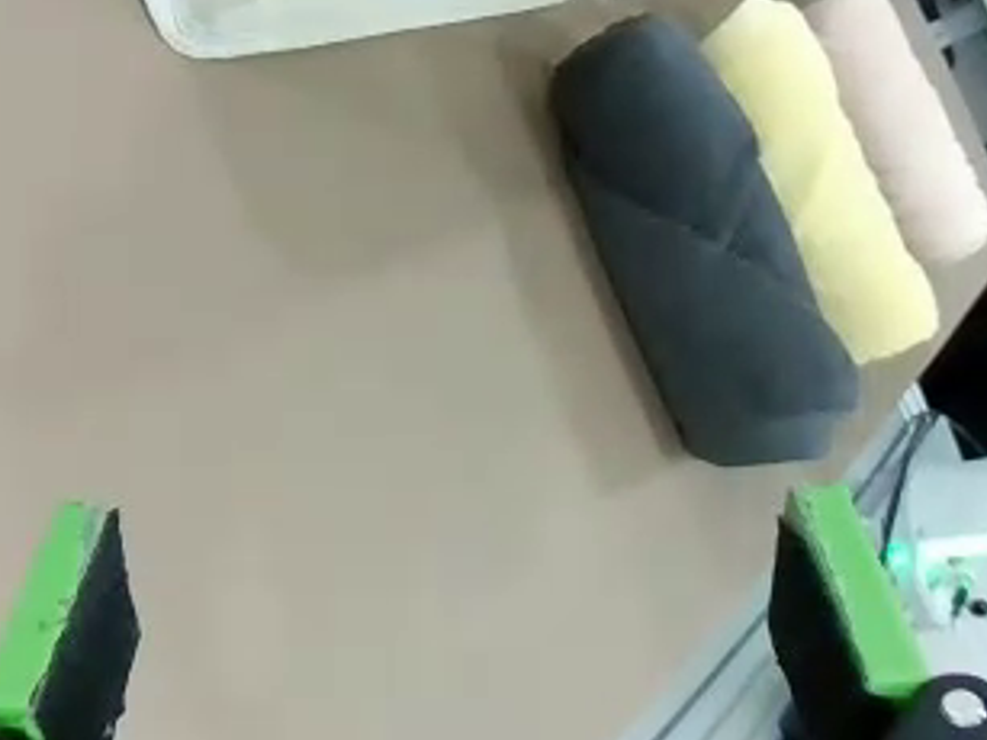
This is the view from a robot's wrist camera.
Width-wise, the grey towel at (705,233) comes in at 90 mm.
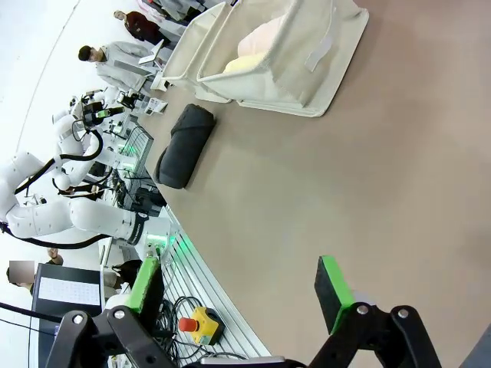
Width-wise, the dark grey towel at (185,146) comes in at 82 mm.
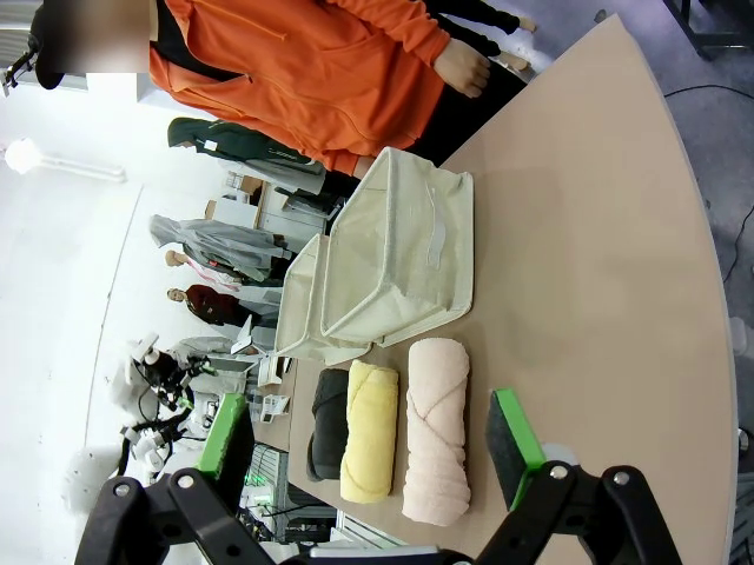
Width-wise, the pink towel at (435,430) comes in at 68 mm.
